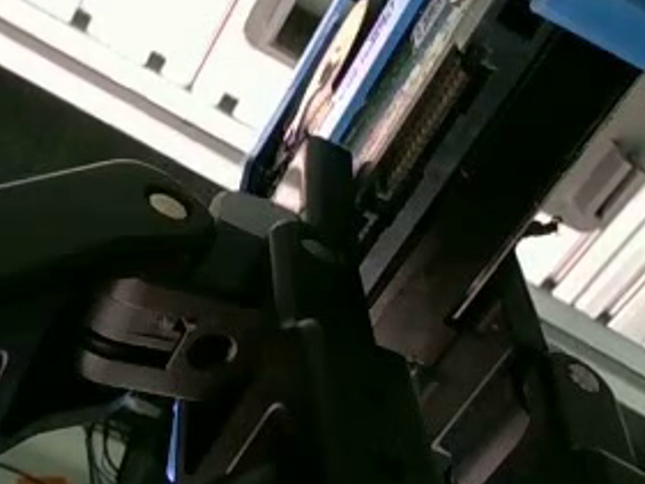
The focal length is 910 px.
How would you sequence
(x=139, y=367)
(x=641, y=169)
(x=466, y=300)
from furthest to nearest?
(x=641, y=169) → (x=466, y=300) → (x=139, y=367)

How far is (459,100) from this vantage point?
0.420ft

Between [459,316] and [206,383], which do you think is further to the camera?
[459,316]

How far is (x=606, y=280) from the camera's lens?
494 millimetres

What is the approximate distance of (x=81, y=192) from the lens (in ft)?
0.353

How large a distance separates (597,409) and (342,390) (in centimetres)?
4.5

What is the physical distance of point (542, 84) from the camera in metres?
0.120

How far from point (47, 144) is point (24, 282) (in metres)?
1.322

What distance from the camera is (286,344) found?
100 millimetres

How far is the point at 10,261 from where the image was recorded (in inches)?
3.64

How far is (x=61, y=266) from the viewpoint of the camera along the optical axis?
0.318 feet

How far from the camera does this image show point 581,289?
498 mm

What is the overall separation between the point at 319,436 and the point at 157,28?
0.387 metres

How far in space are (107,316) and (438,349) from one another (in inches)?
2.14

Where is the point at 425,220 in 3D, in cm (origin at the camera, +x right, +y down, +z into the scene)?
(1.5, -0.3, 13.2)

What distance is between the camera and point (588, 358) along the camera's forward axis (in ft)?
1.700

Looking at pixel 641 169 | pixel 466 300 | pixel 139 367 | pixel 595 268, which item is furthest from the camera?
pixel 595 268

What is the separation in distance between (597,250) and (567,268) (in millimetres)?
18

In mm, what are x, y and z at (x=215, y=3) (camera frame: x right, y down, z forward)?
(-50, -111, 436)

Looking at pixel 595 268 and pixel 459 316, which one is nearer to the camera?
pixel 459 316

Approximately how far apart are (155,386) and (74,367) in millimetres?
11

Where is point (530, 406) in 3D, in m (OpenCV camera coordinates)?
(0.028, 0.022, 0.120)

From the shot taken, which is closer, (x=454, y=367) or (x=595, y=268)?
(x=454, y=367)
